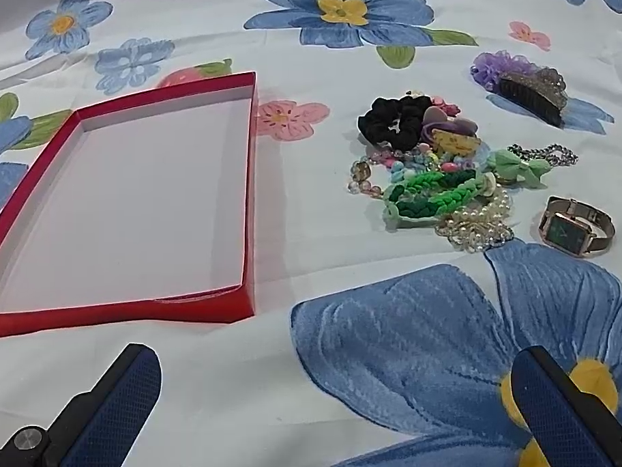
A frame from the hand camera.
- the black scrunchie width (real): 2.2 inches.
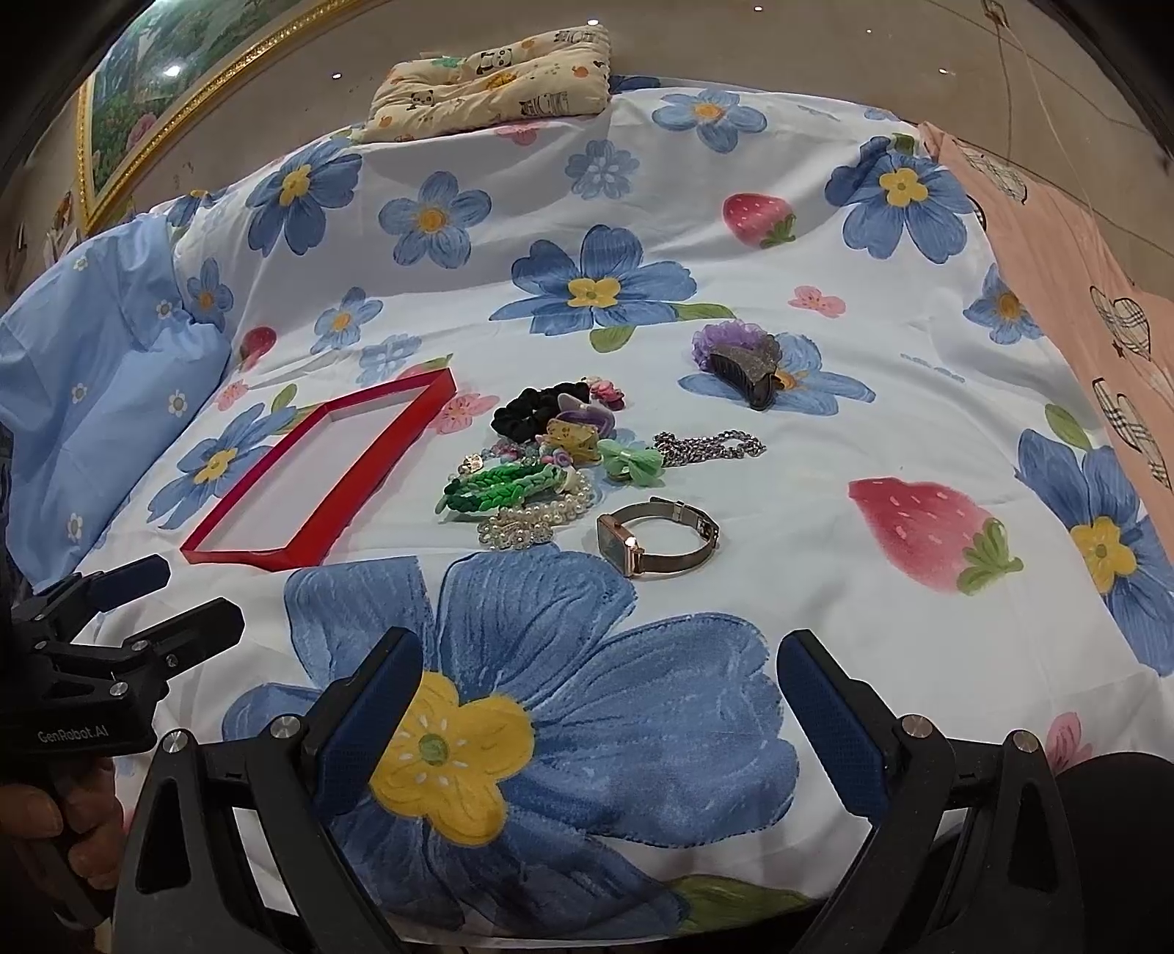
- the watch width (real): 2.6 inches.
